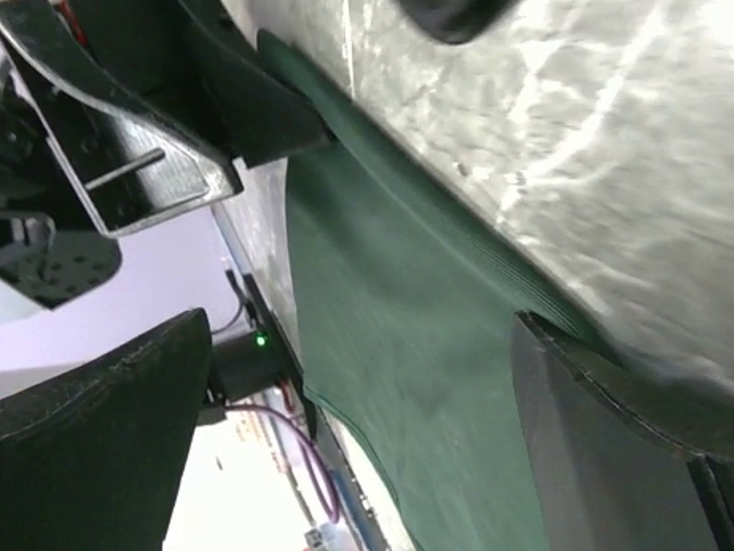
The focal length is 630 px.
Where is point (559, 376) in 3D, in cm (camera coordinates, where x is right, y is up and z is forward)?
(3.4, -1.8, 10.9)

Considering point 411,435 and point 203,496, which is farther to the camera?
point 203,496

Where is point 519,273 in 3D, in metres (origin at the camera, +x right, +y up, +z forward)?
(0.035, 0.001, 0.143)

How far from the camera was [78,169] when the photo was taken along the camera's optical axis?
9.87 inches

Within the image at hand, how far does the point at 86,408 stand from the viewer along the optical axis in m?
0.09

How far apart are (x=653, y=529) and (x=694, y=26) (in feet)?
0.21

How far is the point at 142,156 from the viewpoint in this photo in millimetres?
238

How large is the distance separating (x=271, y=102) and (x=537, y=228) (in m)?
0.15

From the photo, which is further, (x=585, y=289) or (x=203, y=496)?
(x=203, y=496)

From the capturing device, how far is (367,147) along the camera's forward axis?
19.9 centimetres

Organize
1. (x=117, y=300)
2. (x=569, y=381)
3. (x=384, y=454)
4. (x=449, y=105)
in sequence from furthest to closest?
(x=117, y=300) → (x=384, y=454) → (x=449, y=105) → (x=569, y=381)

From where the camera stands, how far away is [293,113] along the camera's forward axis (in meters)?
0.24

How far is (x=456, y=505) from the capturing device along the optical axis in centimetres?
25.2

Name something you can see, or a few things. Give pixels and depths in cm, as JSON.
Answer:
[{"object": "cloth", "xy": [402, 333], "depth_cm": 24.2}]

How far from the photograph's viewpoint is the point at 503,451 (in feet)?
0.62

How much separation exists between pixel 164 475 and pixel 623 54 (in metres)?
0.11

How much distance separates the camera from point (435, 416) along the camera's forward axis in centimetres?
23.8

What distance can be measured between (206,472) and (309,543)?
5.050 ft
